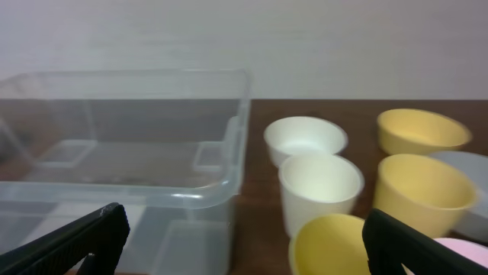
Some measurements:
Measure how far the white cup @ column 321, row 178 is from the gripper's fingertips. Measured at the fingertips, my distance to the white cup @ column 321, row 178 is 8 inches.
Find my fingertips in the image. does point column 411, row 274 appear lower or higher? Point column 411, row 274 is lower in the image.
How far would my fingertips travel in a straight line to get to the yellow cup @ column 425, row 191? The yellow cup @ column 425, row 191 is located 10 inches from the end effector's fingertips.
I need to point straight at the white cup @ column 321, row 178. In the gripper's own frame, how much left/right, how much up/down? Aligning the claw with the white cup @ column 321, row 178 in the gripper's own frame takes 3 inches to the right and 3 inches down.
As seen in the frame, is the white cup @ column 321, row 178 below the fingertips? No.
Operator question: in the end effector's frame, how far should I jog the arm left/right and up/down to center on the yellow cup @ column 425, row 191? In the gripper frame, pointing the fingers straight at the yellow cup @ column 425, row 191 calls for a shift of 7 inches to the right and 3 inches down.
